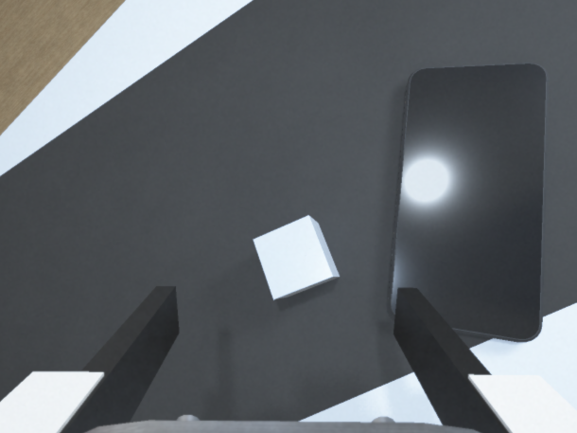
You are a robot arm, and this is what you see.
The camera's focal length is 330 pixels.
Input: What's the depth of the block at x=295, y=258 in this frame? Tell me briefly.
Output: Approximately 18.5 centimetres.
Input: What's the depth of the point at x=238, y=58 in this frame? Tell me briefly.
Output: Approximately 25.5 centimetres.
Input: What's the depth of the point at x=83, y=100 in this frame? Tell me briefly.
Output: Approximately 29.3 centimetres.
